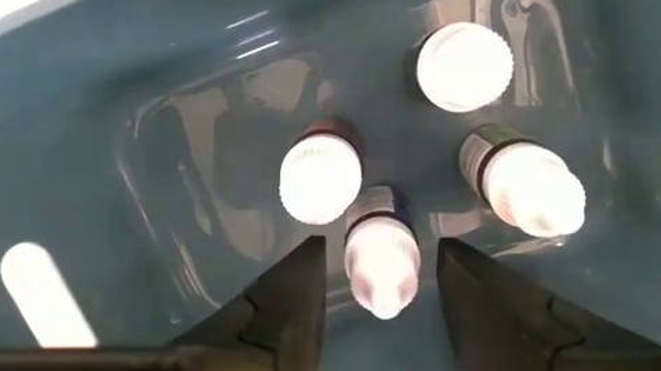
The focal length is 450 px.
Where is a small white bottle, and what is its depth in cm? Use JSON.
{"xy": [320, 171], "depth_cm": 9.2}
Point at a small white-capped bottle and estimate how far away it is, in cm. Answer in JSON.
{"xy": [381, 253], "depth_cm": 9.3}
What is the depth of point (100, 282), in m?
0.11
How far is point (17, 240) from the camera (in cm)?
9.6
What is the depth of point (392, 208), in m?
0.11
